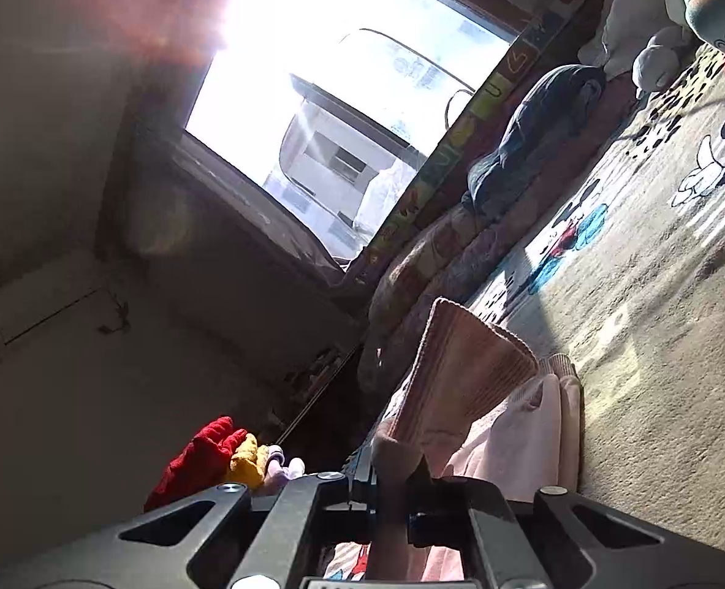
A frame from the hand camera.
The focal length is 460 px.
Would you say the surface at 659,250 lies more than 0.65 m from where the camera is?
nope
Is the surface at 225,414 further back in the scene than the surface at 368,128?
yep
Can you tell how far the surface at 213,35 is from the camera?
approx. 1.92 m
Camera-to-surface at 73,209 range?
approx. 2.19 m
How far into the scene is the surface at 307,28, counting from the camera?
approx. 1.81 m
Give the depth of the surface at 191,175 relative to the camera.
approx. 2.07 m
